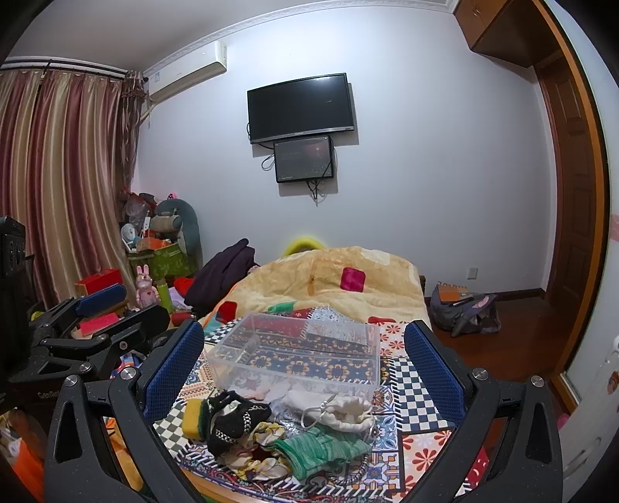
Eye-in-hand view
1. How far is pixel <135, 321> from me, looking through this camera?
0.111 m from the camera.
2. Could you estimate how far the patterned cloth at <418, 391> is from the camera?
0.318 m from the camera.
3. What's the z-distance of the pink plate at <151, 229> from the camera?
I can't find the pink plate in this picture.
